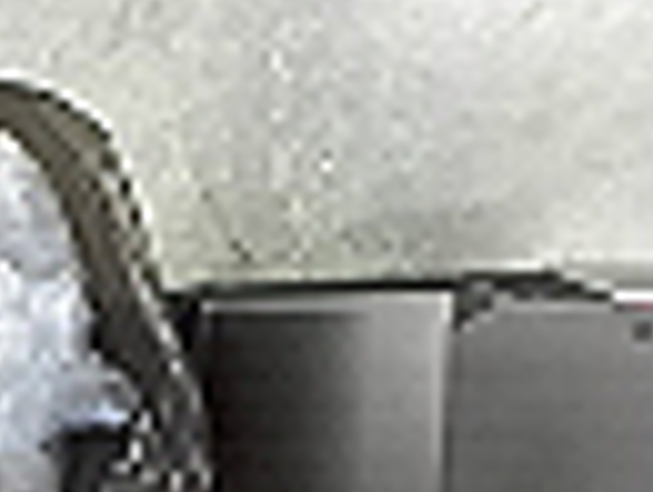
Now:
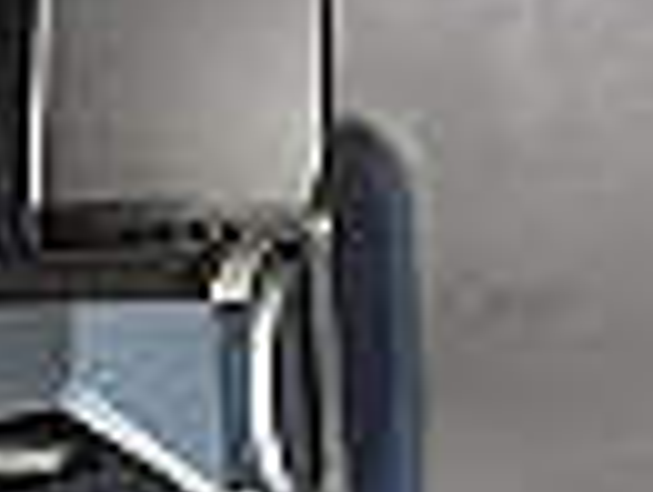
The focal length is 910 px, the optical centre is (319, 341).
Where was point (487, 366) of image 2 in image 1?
out of view
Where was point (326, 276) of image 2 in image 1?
out of view
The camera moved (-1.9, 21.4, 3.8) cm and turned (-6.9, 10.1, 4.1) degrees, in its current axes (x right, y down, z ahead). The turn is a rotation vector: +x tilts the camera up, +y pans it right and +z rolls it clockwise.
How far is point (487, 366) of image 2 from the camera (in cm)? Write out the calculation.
In image 1: out of view, so can't triangulate
Depth ≈ 38.8 cm
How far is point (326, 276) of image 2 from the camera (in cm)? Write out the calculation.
In image 1: out of view, so can't triangulate
Depth ≈ 37.1 cm
